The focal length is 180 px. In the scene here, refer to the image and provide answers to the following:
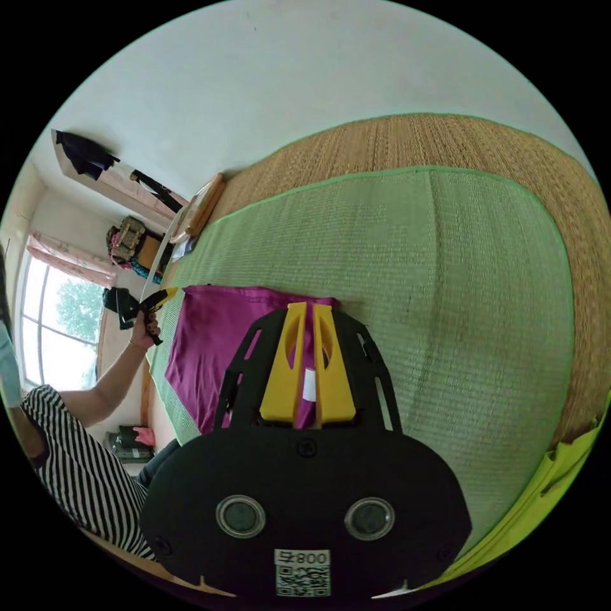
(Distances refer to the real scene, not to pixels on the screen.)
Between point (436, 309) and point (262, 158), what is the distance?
39.44 inches

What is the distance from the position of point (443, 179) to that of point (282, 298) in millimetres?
409

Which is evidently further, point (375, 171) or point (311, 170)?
point (311, 170)

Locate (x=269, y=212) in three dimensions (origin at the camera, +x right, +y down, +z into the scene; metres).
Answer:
(-0.118, -0.301, 0.486)

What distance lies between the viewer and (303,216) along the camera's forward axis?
15.77 inches

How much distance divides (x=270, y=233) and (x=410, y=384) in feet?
1.522

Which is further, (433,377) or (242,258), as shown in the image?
(242,258)

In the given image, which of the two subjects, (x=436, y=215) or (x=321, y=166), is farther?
(x=321, y=166)

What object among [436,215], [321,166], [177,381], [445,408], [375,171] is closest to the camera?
[445,408]

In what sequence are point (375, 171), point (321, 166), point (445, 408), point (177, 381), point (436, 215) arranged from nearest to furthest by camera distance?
point (445, 408) < point (436, 215) < point (375, 171) < point (321, 166) < point (177, 381)

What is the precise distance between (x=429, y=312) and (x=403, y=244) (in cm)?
11.8

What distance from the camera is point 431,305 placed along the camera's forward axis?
211mm

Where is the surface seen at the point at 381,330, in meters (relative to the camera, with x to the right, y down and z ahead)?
(0.106, 0.025, 0.244)

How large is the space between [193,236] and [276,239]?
2.335ft

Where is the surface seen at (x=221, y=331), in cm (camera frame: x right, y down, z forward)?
(-23.6, 5.1, 45.2)

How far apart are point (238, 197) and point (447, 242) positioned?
0.812m

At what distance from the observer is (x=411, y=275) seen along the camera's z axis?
23.7 centimetres

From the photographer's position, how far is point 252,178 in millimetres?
658

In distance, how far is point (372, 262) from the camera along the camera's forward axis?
0.280 meters

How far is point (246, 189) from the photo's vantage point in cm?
65.3

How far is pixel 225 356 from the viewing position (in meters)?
0.414

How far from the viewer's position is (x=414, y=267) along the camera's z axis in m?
0.237

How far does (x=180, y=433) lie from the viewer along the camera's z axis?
1.521 feet
